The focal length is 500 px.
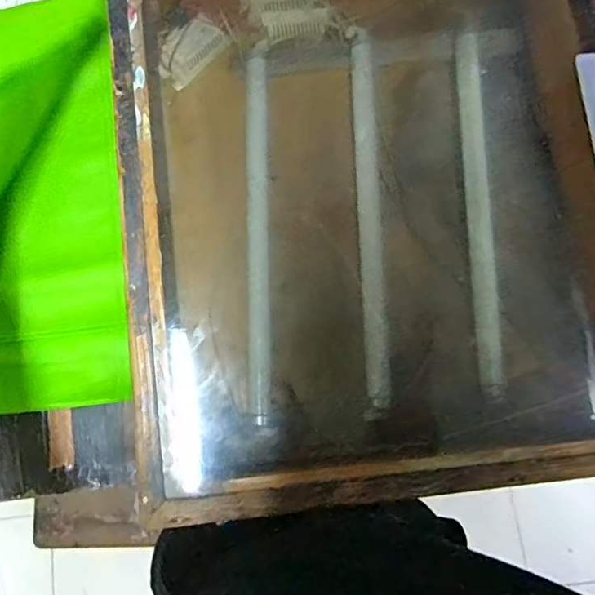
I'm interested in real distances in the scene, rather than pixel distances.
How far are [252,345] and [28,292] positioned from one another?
0.896 ft

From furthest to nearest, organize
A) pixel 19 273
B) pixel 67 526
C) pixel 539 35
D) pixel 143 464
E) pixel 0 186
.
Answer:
pixel 67 526 → pixel 539 35 → pixel 19 273 → pixel 0 186 → pixel 143 464

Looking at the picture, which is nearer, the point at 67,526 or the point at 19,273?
the point at 19,273

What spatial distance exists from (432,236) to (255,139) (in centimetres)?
24.0

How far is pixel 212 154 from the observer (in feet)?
2.060

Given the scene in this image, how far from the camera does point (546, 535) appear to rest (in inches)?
53.89

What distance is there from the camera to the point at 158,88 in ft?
1.999

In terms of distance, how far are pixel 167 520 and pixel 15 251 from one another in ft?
1.162

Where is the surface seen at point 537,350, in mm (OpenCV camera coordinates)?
(268, 59, 641)

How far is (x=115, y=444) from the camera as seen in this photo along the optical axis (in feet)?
1.828

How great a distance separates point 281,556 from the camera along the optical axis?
0.421 meters

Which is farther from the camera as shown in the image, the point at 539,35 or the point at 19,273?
the point at 539,35

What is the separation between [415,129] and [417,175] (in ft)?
0.240

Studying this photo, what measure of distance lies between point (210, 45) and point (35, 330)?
40.9 cm

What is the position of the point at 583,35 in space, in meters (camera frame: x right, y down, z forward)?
(0.279, -0.267, 0.548)

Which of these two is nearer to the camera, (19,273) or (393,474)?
(393,474)

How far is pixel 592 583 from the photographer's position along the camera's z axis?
1.358 m

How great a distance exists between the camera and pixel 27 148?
0.515 meters

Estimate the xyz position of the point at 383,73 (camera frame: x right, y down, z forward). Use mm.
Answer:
(108, -310, 701)

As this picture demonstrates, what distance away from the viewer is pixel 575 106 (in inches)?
22.07

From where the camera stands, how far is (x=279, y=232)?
0.622 metres

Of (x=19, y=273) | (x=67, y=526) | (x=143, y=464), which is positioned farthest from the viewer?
(x=67, y=526)

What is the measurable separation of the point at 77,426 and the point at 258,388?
22.1 centimetres
